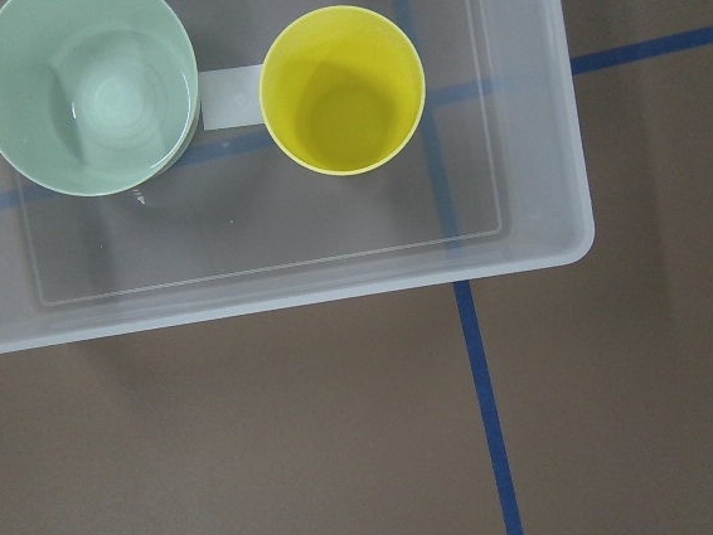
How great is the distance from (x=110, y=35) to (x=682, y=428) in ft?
1.376

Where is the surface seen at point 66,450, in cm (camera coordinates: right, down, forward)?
(-18.3, 11.5, 36.4)

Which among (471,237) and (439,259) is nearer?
(439,259)

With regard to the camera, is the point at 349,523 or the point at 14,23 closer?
the point at 14,23

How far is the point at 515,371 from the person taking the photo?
35.7 centimetres

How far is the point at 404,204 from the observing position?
0.355 metres

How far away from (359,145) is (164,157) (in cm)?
11.5

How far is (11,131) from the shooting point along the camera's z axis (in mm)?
320

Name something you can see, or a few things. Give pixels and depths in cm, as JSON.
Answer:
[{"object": "box", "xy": [549, 246], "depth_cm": 28.4}, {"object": "yellow cup", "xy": [343, 90], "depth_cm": 34.8}, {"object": "green bowl", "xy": [86, 84], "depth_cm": 35.3}]

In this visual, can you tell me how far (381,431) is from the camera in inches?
14.17

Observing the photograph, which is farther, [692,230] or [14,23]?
[692,230]

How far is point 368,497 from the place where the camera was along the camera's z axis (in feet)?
1.187

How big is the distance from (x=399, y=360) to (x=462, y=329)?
4.3 cm

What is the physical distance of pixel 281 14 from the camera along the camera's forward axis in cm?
35.2

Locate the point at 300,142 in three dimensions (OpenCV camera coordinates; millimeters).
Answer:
(-31, -70, 329)

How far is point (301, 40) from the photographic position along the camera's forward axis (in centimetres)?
28.8

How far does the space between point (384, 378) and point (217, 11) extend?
0.243 meters

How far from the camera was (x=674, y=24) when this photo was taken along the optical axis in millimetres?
349
